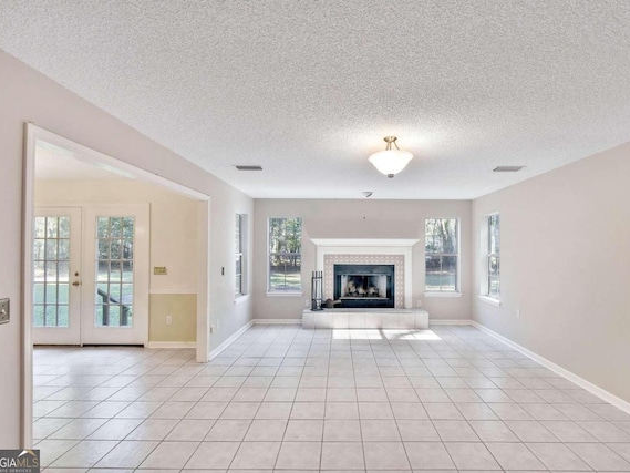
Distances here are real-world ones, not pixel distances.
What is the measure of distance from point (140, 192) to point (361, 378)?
4.03 meters

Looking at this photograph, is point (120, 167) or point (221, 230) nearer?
point (120, 167)

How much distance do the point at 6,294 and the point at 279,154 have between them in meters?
2.51

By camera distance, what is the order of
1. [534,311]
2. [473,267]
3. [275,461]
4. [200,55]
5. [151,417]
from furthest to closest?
[473,267] > [534,311] > [151,417] > [275,461] > [200,55]

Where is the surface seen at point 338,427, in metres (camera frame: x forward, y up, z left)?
(2.88, -1.53, -0.19)

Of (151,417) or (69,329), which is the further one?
(69,329)

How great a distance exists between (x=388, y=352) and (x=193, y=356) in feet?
8.69

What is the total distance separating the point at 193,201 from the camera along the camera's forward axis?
528 cm

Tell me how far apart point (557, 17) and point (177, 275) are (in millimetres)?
5064

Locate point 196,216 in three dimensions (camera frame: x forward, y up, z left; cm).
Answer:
(534, 29, 175)

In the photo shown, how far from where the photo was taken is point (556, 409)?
3.17 meters

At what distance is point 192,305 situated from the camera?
5.27 m

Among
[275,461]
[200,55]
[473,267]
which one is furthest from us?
[473,267]

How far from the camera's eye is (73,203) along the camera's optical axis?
530cm

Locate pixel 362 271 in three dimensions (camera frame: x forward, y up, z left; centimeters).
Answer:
(706, -70, -95)

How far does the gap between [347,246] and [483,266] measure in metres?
2.52

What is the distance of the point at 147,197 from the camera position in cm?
530

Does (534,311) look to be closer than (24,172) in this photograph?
No

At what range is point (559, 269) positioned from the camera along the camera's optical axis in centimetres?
411

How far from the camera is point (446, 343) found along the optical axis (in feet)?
17.7

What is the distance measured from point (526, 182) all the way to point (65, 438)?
226 inches

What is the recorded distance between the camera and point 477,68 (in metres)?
1.90

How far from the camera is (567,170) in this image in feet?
13.1
